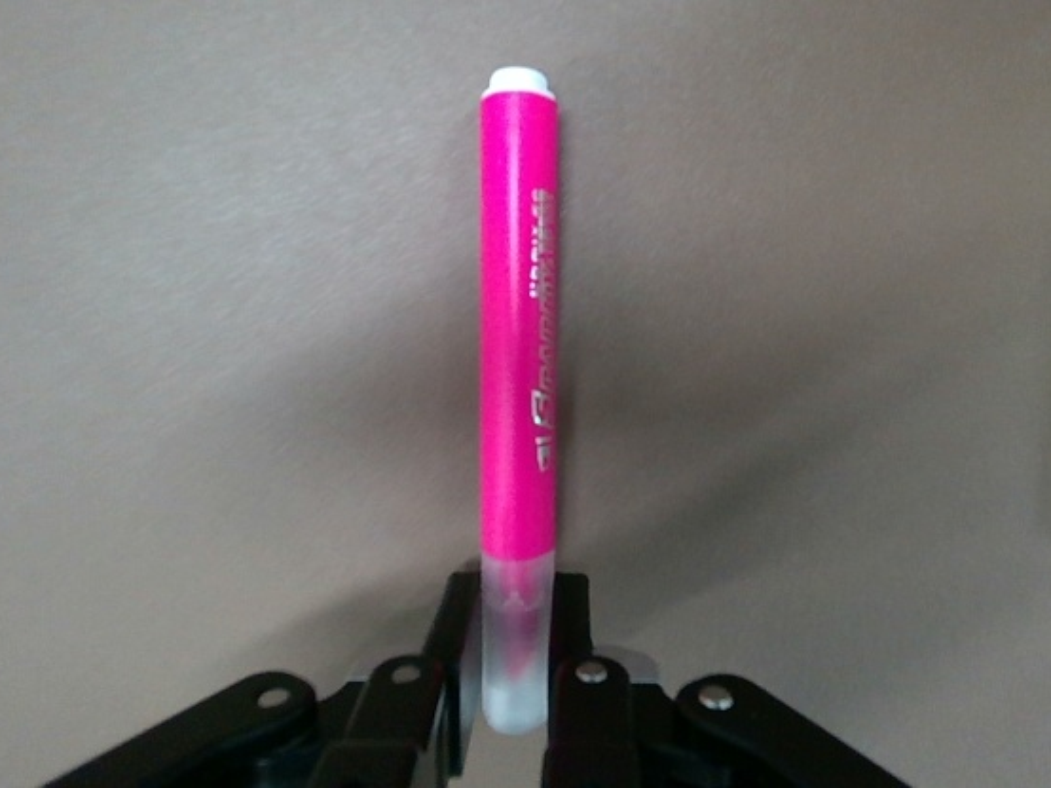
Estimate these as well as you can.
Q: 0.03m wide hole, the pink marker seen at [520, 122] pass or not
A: yes
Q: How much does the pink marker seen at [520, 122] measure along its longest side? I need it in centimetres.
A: I'd put the pink marker seen at [520, 122] at 13.1cm.
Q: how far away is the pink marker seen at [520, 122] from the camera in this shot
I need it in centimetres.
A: Approximately 13.4cm.
